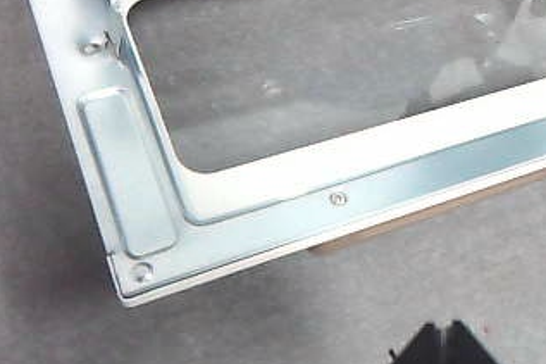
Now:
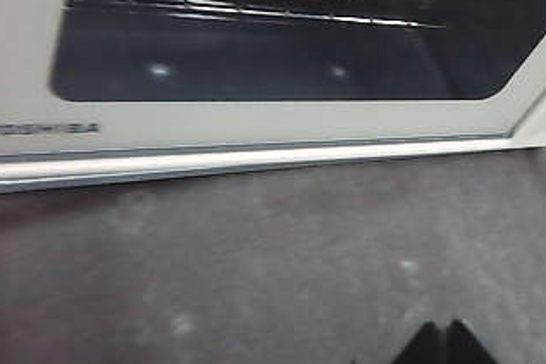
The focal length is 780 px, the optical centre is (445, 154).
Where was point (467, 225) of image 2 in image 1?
out of view
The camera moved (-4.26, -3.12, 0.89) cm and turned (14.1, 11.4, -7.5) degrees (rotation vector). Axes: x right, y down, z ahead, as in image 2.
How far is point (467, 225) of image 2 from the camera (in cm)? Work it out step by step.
In image 1: out of view, so can't triangulate
Estimated depth ~ 46.5 cm
